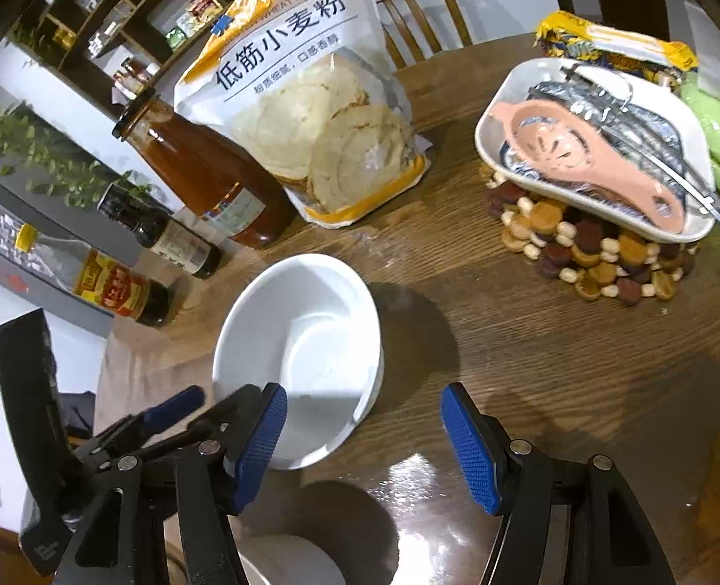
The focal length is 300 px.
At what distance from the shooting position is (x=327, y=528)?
0.461ft

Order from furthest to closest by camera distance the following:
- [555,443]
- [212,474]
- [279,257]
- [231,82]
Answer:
[279,257], [231,82], [555,443], [212,474]

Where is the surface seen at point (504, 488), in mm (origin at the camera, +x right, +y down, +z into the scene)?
(38, 51, 60)

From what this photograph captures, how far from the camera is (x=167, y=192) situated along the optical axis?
1142 mm

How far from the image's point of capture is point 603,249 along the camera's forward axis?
4.38 inches

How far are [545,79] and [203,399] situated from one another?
0.34 meters

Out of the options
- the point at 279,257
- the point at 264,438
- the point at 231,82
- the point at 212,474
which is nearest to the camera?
the point at 212,474

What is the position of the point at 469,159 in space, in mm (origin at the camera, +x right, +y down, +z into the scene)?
(84, -104, 206)

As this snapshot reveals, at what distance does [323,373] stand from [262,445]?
3.92 inches

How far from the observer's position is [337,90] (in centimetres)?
14.5

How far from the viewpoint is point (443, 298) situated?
171 millimetres

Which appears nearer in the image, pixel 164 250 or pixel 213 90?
pixel 213 90

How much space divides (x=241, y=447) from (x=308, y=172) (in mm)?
162

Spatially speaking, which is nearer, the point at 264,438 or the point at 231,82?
the point at 264,438

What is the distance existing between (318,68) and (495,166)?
11.2 cm

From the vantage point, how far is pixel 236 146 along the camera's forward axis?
0.701 feet

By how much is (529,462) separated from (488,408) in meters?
0.07

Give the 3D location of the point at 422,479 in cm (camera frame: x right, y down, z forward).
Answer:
(3.2, 9.7, 13.3)

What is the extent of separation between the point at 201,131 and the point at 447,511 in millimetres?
300

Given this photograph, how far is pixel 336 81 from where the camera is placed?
141 millimetres

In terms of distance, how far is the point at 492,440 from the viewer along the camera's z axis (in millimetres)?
75

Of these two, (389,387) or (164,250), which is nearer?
(389,387)

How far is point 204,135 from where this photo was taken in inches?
7.49
